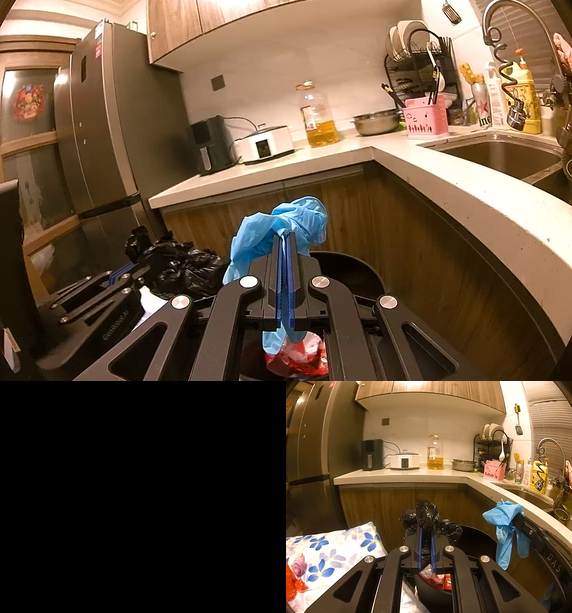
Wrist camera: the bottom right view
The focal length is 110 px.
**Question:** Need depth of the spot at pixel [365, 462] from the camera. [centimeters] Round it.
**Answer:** ~89 cm

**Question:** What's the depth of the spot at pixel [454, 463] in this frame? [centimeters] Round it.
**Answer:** ~111 cm

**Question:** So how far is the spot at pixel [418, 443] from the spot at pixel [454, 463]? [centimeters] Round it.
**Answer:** ~45 cm

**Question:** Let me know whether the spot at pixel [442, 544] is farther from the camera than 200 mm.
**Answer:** nope

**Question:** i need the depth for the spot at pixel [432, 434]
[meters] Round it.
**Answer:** ~1.14 m

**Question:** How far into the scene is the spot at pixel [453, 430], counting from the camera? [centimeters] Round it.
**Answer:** ~114 cm

